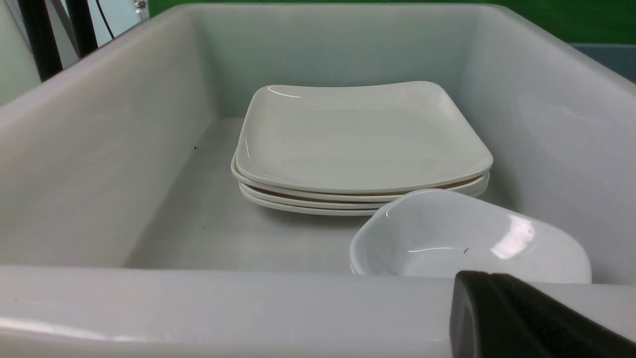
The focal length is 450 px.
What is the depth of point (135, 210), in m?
0.382
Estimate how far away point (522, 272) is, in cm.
27.5
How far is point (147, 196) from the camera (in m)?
0.404
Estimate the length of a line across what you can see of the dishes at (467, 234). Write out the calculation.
Physical size ~ 13.0 cm
Edge pixels: (359, 230), (575, 239)
Size in pixels = sqrt((575 - 359)**2 + (239 - 230)**2) = 216 px
